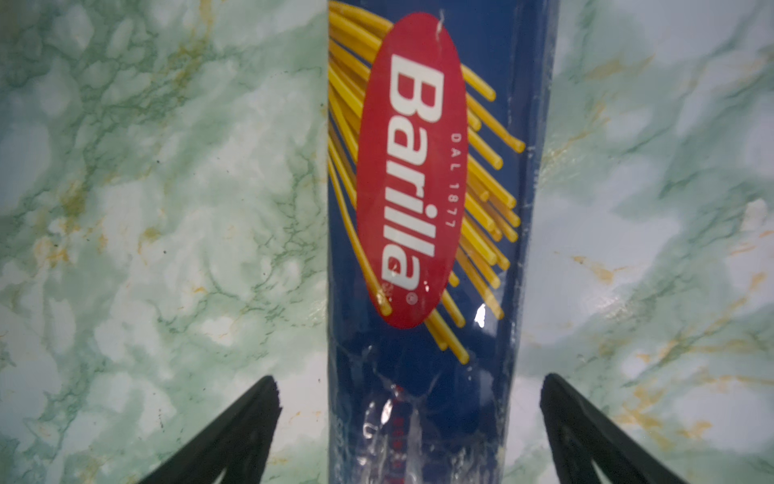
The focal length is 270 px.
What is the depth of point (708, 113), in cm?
9.4
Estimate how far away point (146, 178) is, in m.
0.149
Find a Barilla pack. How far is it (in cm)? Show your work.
Position in the image: (439, 71)
Edges: (329, 241), (526, 242)
Span in pixels = sqrt((526 - 329)**2 + (242 - 241)**2) = 197 px
Real span ~ 5.9 cm
Distance = focal length * real span / span in pixels = 270 * 5.9 / 197 = 8.1 cm
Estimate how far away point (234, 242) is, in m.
0.141
